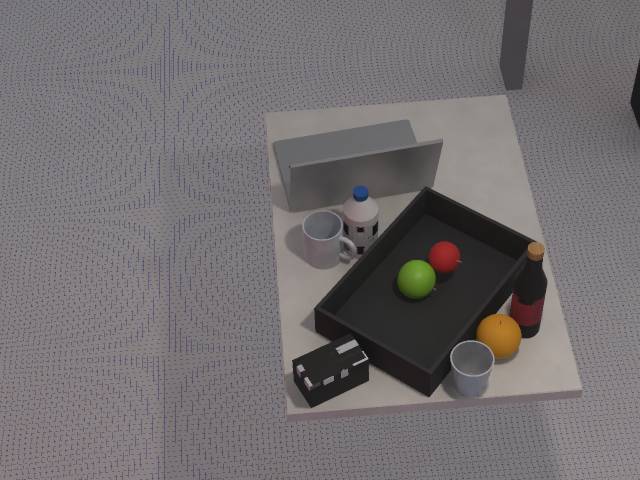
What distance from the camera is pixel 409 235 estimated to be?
8.344 feet

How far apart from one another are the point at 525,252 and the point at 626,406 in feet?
3.038

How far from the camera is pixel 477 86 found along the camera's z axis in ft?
12.935

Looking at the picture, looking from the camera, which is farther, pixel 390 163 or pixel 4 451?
pixel 4 451

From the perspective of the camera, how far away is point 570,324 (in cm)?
332.9

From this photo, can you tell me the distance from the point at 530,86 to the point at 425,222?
4.953ft

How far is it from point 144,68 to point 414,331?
6.430 feet

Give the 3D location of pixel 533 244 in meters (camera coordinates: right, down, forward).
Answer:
(0.380, 0.008, 2.221)

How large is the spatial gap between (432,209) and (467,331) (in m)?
0.344

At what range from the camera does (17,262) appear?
3525 millimetres

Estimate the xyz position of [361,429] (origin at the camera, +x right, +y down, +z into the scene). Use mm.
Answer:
(104, 476, 3137)

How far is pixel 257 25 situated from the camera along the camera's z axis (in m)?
4.167

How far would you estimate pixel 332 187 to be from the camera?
2529 mm

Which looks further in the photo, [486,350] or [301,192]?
[301,192]

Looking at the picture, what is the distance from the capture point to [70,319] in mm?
3389

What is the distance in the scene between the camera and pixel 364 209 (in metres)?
2.418

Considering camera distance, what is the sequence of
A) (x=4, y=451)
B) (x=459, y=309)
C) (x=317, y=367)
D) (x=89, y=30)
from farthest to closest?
1. (x=89, y=30)
2. (x=4, y=451)
3. (x=459, y=309)
4. (x=317, y=367)
